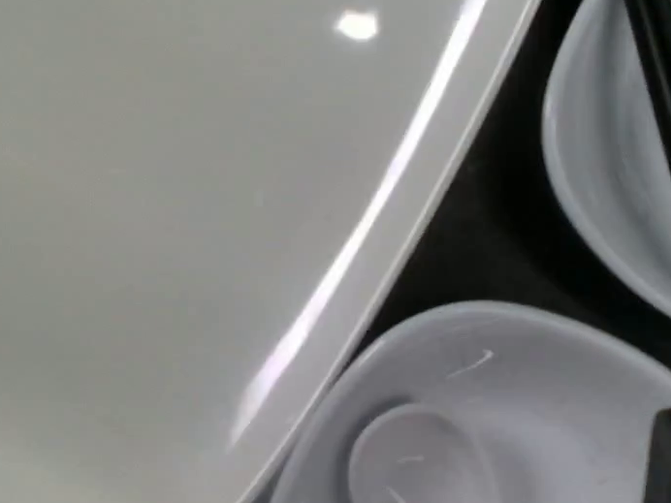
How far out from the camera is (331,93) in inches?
9.55

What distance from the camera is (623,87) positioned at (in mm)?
226

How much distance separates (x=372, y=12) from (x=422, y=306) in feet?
0.277

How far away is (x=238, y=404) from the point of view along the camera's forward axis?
0.783 feet

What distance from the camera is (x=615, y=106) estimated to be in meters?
0.226

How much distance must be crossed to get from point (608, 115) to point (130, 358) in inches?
5.69

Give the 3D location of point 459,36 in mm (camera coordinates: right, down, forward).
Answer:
(33, -58, 232)

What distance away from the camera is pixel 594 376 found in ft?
0.728

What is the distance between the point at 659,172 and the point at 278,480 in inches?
5.12

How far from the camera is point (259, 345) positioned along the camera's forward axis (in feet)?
0.797

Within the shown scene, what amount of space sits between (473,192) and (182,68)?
0.088 m

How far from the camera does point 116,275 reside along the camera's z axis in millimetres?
247

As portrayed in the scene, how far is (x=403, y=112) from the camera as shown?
240 millimetres

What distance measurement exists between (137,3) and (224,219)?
2.45 inches

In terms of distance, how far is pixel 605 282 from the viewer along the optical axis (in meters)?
0.253

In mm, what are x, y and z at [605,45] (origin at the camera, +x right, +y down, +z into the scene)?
(70, -54, 222)

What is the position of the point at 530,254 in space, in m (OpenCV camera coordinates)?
(0.057, 0.001, 0.254)

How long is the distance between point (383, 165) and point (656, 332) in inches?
3.81
